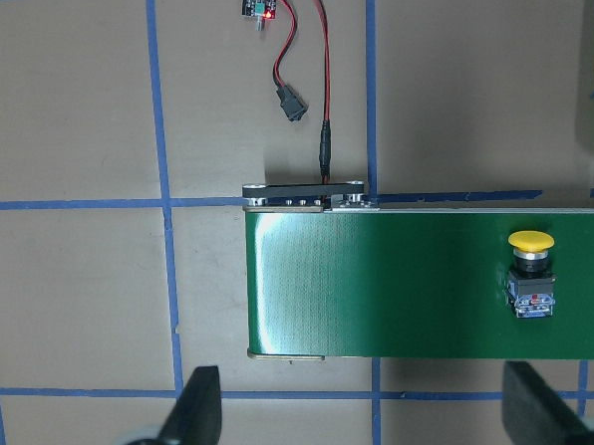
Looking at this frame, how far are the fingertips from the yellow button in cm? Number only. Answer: 33.0
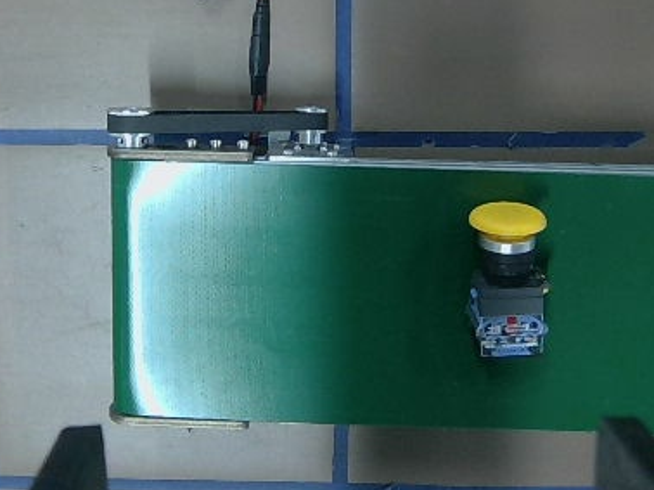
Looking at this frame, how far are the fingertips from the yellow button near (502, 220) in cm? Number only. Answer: 28.0
